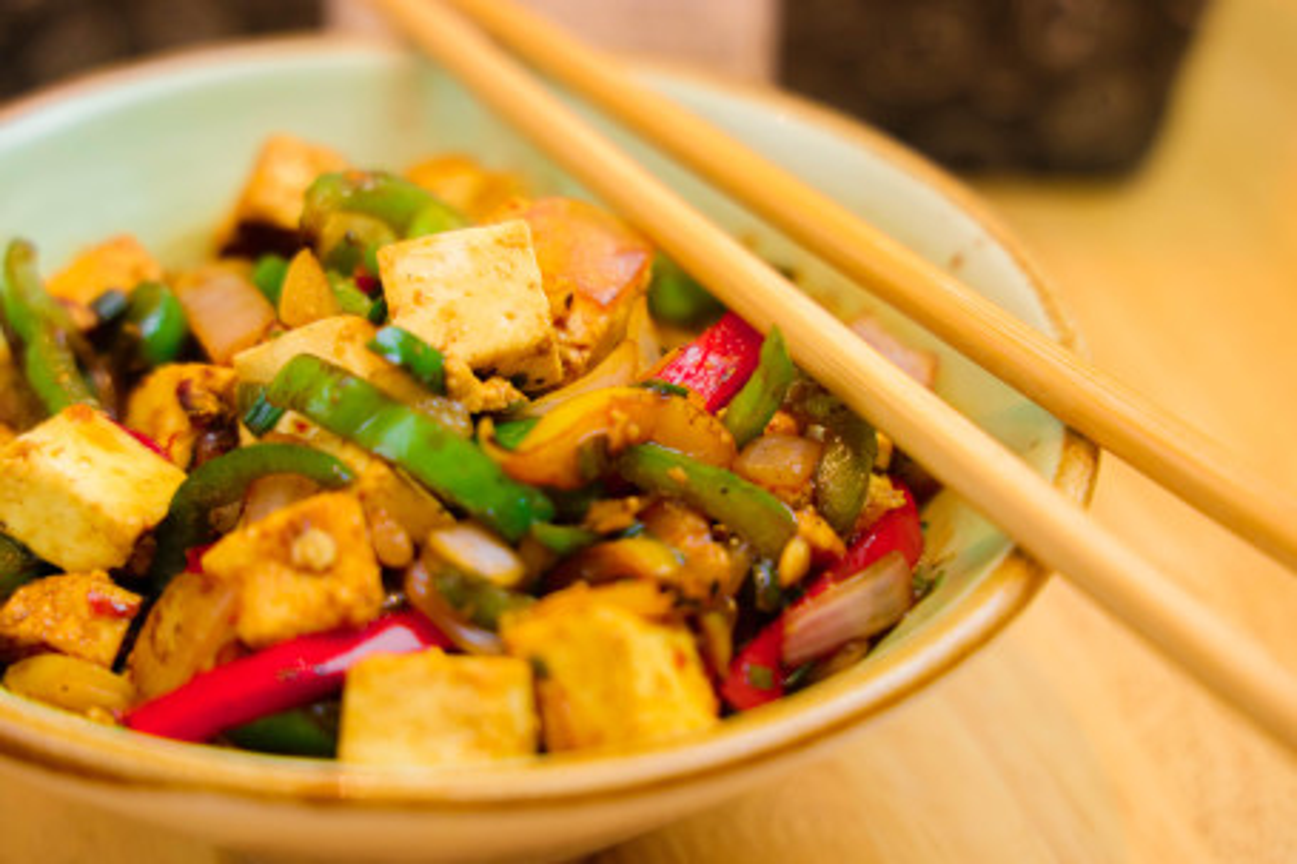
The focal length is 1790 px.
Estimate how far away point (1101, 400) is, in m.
0.25
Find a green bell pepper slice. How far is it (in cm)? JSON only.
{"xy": [409, 443], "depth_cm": 24.7}
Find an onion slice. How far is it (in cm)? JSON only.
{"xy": [848, 611], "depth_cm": 24.9}
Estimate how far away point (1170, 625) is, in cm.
21.9
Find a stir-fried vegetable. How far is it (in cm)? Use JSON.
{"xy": [275, 680], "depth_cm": 23.6}
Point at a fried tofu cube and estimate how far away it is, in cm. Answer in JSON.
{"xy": [608, 671], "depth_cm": 22.7}
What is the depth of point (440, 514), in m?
0.25
